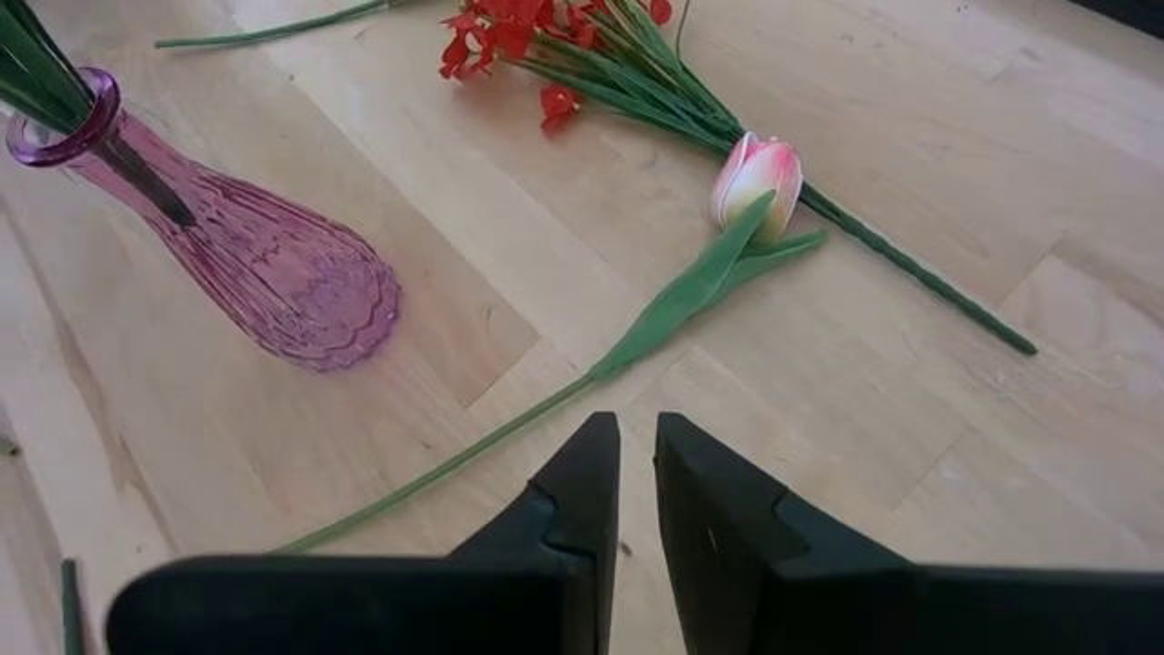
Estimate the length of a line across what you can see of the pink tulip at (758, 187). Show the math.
True span ≈ 3.4 cm
Endpoints: (721, 171), (796, 204)
Apparent span = sqrt((796 - 721)^2 + (204 - 171)^2) = 82 px
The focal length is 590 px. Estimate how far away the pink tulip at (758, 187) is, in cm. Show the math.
Distance = focal length * true span / apparent span = 590 * 3.4 / 82 = 24.5 cm
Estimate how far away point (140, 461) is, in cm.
28.5
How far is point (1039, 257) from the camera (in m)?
0.239
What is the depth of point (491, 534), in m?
0.062
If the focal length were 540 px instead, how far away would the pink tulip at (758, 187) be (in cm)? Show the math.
Distance = focal length * true span / apparent span = 540 * 3.4 / 82 = 22.4 cm
